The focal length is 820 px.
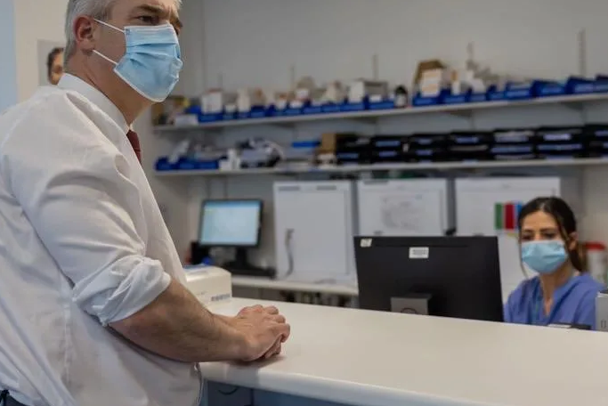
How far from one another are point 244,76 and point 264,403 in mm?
4313

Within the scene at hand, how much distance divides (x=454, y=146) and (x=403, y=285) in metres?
2.51

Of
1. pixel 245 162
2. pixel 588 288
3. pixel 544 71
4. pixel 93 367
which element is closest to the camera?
pixel 93 367

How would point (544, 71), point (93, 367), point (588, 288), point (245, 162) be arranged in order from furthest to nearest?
point (245, 162), point (544, 71), point (588, 288), point (93, 367)

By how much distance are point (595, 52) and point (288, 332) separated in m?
3.57

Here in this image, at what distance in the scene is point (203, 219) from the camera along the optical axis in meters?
5.96

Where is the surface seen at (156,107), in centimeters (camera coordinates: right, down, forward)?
(-110, -71, 610)

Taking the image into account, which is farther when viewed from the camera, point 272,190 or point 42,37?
point 272,190

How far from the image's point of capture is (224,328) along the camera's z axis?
1396 millimetres

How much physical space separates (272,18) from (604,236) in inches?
109

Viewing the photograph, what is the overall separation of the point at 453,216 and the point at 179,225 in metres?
2.34

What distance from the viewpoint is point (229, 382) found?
1.47 m

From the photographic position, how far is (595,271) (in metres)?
4.43

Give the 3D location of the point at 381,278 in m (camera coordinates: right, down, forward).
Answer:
(0.22, 0.21, 2.32)

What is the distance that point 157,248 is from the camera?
1.43 metres

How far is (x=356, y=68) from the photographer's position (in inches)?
216

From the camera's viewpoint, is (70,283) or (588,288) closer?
(70,283)

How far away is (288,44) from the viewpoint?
5.83 m

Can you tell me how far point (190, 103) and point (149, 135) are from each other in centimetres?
39

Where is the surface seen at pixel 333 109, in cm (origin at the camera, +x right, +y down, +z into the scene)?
(18, -59, 513)

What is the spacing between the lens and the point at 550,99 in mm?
4359

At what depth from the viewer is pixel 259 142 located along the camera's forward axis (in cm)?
571

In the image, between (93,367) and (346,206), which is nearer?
(93,367)
